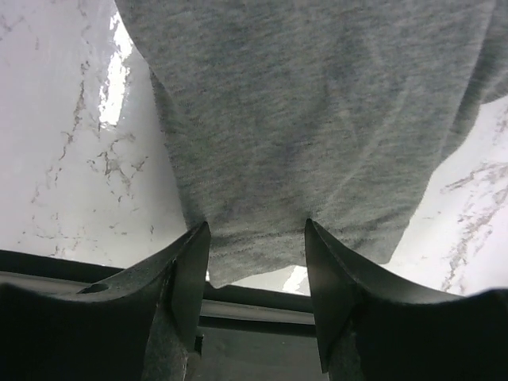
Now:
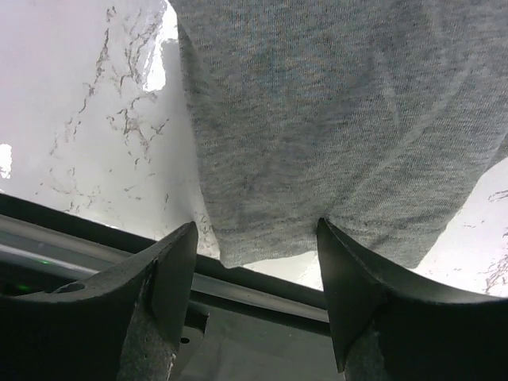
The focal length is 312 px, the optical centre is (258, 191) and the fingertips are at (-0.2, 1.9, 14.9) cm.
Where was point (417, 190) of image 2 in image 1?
[380, 194]
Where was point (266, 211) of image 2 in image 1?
[245, 228]
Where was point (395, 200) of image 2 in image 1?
[363, 205]
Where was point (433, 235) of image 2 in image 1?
[400, 231]
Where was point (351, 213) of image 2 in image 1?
[326, 224]
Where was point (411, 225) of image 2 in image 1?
[380, 225]
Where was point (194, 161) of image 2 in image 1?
[176, 193]
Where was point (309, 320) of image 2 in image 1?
[299, 325]
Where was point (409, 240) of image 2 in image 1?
[380, 239]
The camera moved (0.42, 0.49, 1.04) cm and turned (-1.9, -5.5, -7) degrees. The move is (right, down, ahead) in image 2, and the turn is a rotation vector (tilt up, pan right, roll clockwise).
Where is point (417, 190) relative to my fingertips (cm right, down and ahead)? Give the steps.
Match in image 1: (380, 194)
Lens distortion: small
With the camera's turn undone = (380, 194) rotated by (1.9, 5.5, 7) degrees = (415, 201)
Shift in y = 201 - 190 = 11 px
Pixels from centre = 201 - 191 = 10 px
Depth = (focal length * move down - pixels from centre * move ahead) / shift = (312 * 0.49 - 10 * 1.04) / 11 = (152.88 - 10.4) / 11 = 142.48 / 11 = 13.0 cm
Right of the camera = (x - centre x) * depth / focal length = (417 - 258) * 13.0 / 312 = 6.6 cm
Down from the camera = (y - centre y) * depth / focal length = (190 - 191) * 13.0 / 312 = 0.0 cm
From the fingertips = (right, down, depth) - fingertips = (6.6, 0.0, 13.0) - (-0.2, 1.9, 14.9) = (6.8, -1.9, -1.9) cm
If I closed now, would that point be between the fingertips? no
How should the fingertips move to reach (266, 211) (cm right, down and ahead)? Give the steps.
Match in image 1: (245, 228)
Lens distortion: small
With the camera's turn undone = (245, 228) rotated by (1.9, 5.5, 7) degrees = (271, 218)
Shift in y = 218 - 211 = 7 px, too small to triangulate
Depth ~ 14.2 cm
Right of the camera = (x - centre x) * depth / focal length = (266 - 258) * 14.2 / 312 = 0.4 cm
Down from the camera = (y - centre y) * depth / focal length = (211 - 191) * 14.2 / 312 = 0.9 cm
From the fingertips = (right, down, depth) - fingertips = (0.4, 0.9, 14.2) - (-0.2, 1.9, 14.9) = (0.6, -1.0, -0.7) cm
If I closed now, would that point be between the fingertips? maybe
